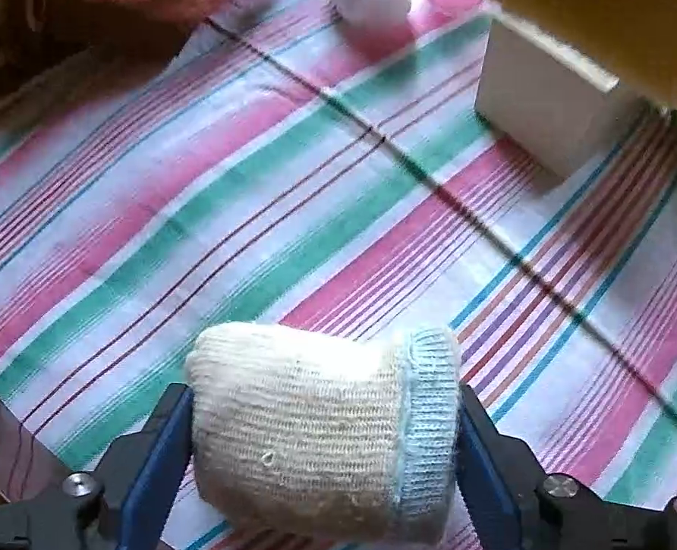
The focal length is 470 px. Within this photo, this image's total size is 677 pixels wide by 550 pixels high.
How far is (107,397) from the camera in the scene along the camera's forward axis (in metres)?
0.144

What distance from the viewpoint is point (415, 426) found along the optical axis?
0.099 m

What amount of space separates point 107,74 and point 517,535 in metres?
0.259

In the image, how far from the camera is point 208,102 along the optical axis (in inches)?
7.52

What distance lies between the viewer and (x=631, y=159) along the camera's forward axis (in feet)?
0.552

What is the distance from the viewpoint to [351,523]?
9.7cm

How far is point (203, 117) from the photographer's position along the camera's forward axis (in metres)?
0.188

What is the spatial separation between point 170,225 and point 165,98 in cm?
7.1

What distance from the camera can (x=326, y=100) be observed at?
0.186 metres

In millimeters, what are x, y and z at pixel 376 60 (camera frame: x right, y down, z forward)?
(18, -96, 195)

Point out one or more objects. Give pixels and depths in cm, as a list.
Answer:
- striped tablecloth (169, 209): 17.0 cm
- white block (541, 95): 16.0 cm
- light blue cuff (426, 435): 9.8 cm

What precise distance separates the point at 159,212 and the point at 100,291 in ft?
0.126

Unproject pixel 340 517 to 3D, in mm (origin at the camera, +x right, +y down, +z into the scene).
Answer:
(1, 55, 97)

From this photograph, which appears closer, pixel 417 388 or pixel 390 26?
pixel 417 388

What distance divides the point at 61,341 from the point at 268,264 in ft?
0.279

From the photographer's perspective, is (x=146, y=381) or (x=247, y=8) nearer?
(x=146, y=381)

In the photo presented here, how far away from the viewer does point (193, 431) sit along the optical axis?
10.7cm

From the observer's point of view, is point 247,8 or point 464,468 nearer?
point 464,468
